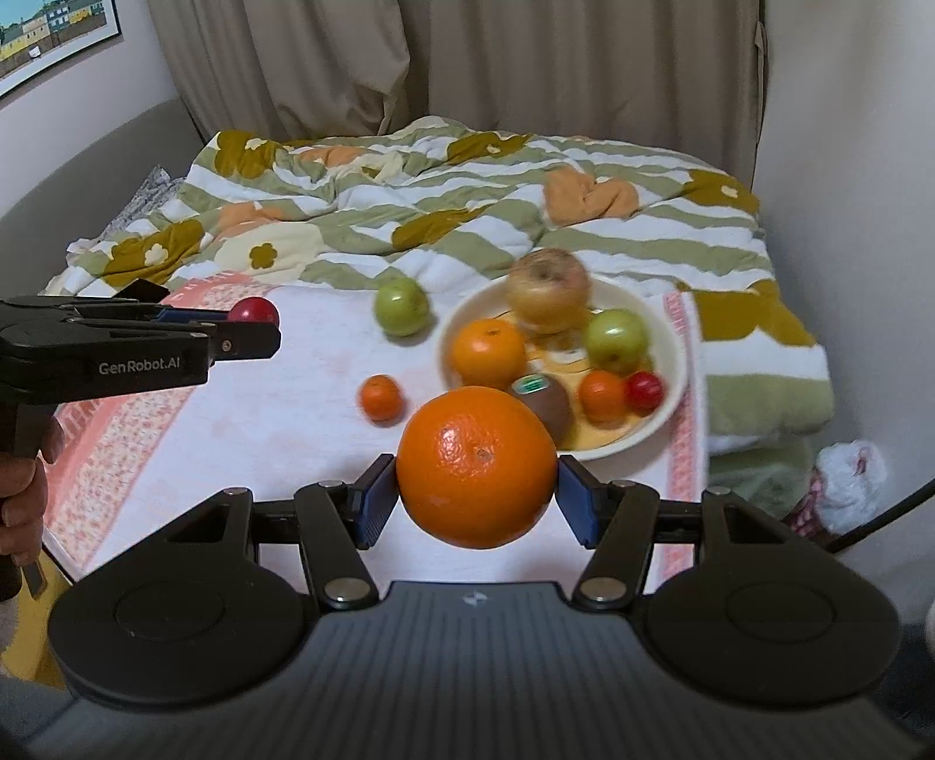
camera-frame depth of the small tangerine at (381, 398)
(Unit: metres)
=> 0.331 metres.
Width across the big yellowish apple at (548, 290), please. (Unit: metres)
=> 0.070 metres.
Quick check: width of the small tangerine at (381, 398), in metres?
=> 0.034 metres.
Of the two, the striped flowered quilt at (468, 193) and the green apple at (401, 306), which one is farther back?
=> The striped flowered quilt.
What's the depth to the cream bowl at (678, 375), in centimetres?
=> 30.2 centimetres.
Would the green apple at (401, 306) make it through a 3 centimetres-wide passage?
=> Nope.
